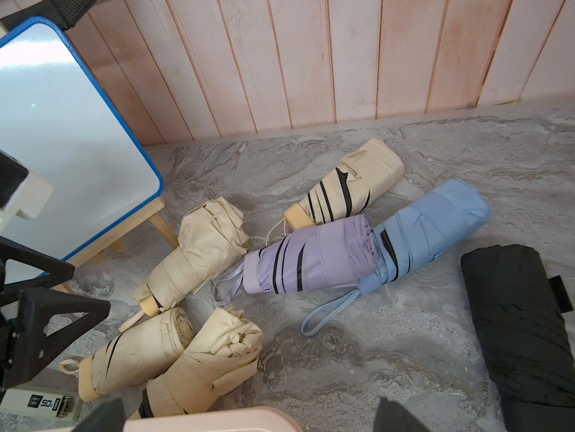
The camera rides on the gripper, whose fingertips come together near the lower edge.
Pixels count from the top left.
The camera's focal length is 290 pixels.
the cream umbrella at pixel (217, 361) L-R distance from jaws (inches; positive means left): 1.5
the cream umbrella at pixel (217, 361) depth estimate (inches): 11.9
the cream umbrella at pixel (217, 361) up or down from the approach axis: down
